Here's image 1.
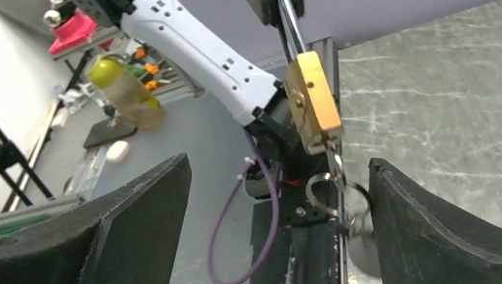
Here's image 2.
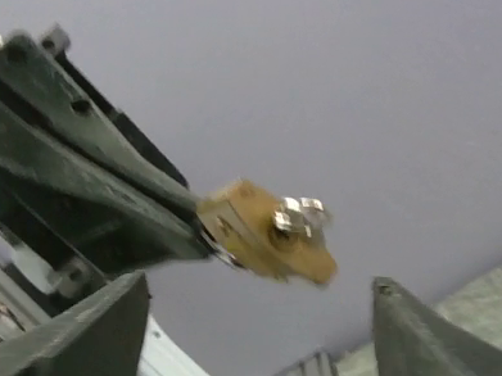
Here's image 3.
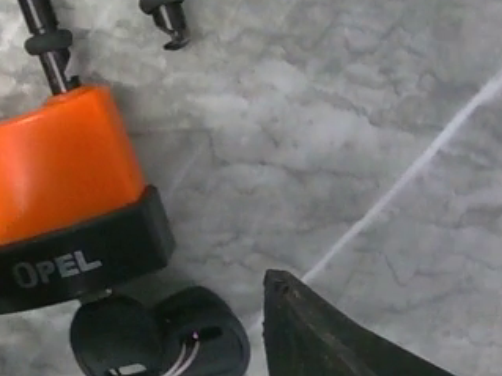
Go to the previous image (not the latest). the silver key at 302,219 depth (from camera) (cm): 15
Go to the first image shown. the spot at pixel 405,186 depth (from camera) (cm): 11
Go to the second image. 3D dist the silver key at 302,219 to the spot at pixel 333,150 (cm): 62
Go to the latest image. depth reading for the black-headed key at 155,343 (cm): 16
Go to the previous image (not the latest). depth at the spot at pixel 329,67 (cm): 72
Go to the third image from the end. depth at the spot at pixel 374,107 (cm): 64
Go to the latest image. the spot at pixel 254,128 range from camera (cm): 16
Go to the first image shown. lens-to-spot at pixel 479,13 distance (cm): 65
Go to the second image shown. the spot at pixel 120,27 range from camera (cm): 71
